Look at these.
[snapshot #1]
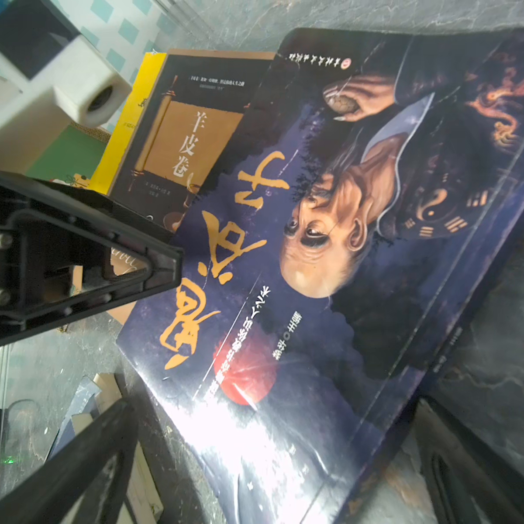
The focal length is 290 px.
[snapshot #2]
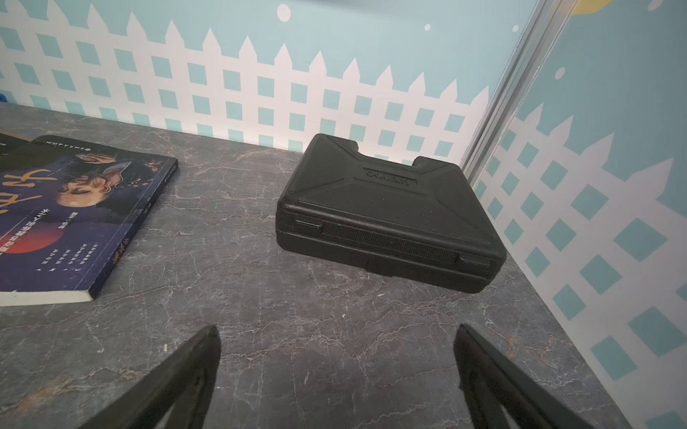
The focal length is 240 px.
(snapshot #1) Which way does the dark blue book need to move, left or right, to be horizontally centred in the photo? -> Left
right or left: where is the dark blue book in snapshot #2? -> Left
